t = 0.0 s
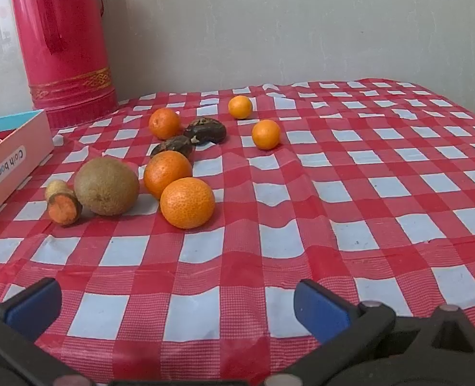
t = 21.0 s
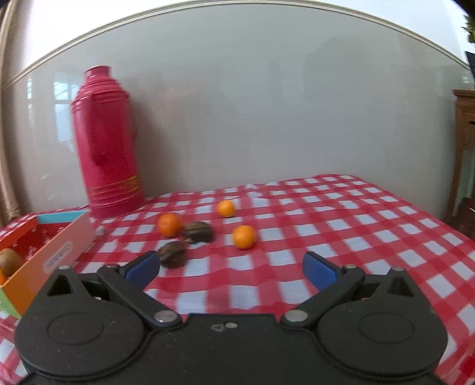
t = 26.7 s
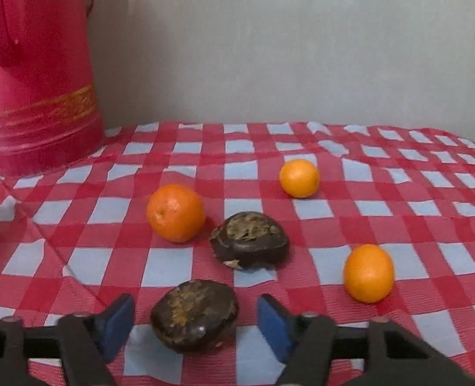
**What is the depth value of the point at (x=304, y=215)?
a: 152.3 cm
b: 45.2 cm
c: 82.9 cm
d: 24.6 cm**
d

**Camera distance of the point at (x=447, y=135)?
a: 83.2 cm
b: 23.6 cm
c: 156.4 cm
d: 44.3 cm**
d

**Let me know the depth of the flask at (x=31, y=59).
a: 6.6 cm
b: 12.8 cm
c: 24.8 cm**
c

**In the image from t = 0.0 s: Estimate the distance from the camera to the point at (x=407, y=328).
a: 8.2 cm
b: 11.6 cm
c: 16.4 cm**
a

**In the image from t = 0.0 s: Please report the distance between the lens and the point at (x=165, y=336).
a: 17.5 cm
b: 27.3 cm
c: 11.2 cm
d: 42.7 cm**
a

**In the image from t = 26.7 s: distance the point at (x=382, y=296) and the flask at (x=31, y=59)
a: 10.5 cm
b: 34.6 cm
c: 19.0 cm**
b

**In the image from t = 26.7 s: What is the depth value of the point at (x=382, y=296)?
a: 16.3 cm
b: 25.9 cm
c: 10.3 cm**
a

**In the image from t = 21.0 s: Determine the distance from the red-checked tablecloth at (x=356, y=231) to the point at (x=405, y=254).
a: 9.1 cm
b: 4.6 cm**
a

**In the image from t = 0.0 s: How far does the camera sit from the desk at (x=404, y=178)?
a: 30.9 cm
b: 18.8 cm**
a

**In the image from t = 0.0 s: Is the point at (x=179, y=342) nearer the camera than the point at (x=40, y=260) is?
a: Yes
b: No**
a

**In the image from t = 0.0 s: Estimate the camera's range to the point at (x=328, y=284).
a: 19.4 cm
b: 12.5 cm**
a

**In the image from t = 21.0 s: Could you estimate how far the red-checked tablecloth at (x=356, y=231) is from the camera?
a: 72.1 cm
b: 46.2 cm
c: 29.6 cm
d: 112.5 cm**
c

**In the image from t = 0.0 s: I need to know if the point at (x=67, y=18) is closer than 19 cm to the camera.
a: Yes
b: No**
b

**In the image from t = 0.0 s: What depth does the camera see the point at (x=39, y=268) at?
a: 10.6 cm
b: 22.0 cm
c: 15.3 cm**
b

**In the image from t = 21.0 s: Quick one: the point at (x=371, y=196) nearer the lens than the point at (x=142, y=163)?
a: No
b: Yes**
b

